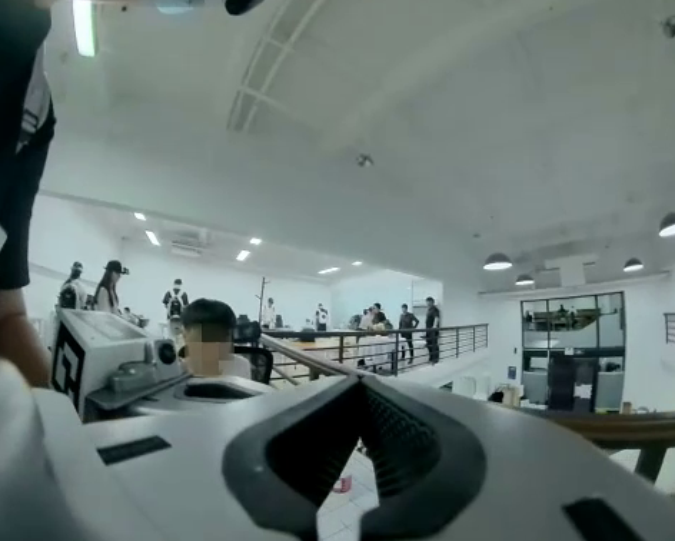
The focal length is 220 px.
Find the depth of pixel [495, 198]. 3.25 m
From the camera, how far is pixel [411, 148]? 2.67 m
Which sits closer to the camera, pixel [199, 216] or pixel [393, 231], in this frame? pixel [199, 216]
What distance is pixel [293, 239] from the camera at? 2.80 m
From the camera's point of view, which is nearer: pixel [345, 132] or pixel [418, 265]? pixel [345, 132]
